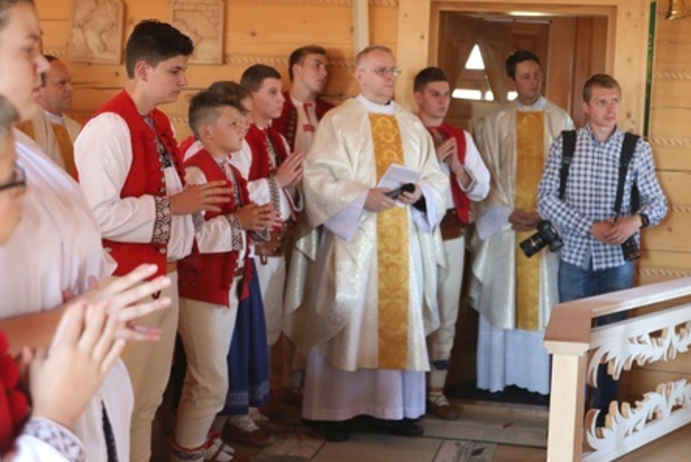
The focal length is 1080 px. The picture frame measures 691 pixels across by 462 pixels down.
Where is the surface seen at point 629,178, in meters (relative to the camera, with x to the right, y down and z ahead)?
(1.33, -0.24, 5.02)

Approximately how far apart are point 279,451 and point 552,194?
1.74 m

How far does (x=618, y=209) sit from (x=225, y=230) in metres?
2.10

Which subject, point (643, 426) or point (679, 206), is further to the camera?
point (679, 206)

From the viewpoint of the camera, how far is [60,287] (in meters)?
1.65

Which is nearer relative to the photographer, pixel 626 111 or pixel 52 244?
pixel 52 244

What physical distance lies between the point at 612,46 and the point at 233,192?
91.3 inches

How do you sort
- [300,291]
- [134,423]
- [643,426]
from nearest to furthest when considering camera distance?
[134,423]
[643,426]
[300,291]

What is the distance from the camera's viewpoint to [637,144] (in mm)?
5010

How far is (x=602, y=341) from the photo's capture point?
3870 millimetres

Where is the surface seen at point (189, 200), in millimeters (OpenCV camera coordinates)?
(-494, -97, 3458)

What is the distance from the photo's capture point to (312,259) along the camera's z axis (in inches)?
204

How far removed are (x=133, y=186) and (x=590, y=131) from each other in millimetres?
2571

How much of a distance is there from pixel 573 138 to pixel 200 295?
7.04ft

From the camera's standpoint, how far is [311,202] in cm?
492

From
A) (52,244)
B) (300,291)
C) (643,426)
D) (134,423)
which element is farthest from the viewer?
(300,291)

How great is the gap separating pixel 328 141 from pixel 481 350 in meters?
1.47

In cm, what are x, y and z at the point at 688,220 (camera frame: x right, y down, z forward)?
(171, -5, 532)

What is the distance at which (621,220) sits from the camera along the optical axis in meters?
4.95

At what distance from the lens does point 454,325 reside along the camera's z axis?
5.38 metres

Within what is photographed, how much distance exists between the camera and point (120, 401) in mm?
1773

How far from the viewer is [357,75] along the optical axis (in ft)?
16.5
